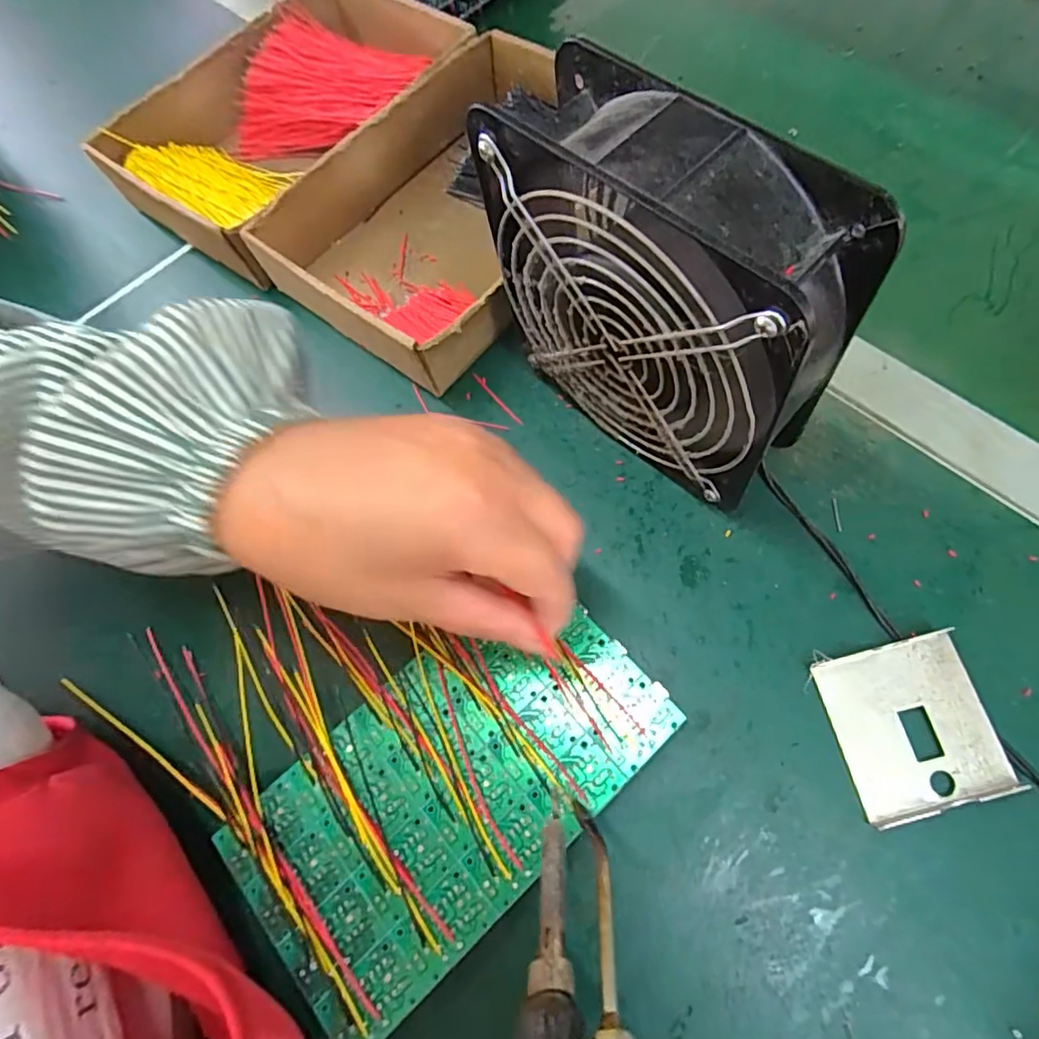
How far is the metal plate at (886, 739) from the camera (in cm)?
25.4
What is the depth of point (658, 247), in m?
0.225
